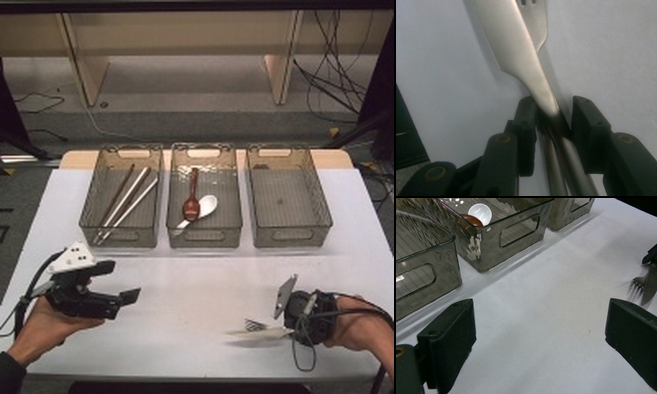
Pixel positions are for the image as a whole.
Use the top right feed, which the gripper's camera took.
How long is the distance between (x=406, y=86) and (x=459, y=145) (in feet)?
0.150

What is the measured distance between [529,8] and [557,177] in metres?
0.087

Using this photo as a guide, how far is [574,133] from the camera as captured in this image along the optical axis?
3.40 inches

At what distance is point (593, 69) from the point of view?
107 millimetres

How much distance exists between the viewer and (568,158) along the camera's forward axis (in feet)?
0.288

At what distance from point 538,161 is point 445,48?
0.269 ft

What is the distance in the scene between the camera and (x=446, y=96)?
0.107 metres

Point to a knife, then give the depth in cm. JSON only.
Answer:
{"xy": [518, 49], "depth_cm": 8.2}

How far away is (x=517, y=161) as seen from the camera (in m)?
0.063

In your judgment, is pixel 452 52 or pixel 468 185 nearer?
pixel 468 185

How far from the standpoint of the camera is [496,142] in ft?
0.215

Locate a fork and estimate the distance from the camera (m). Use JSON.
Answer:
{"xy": [535, 16], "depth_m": 0.092}

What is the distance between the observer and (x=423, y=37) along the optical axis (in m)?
0.101

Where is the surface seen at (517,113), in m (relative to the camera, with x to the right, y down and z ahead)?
(-0.004, 0.007, 0.078)

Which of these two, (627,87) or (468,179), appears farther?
(627,87)

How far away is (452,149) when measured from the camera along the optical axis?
11.2cm

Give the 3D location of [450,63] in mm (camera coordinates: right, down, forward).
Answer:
(-43, -19, 104)

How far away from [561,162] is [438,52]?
3.55 inches

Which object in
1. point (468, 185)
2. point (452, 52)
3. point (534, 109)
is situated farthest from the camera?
point (452, 52)
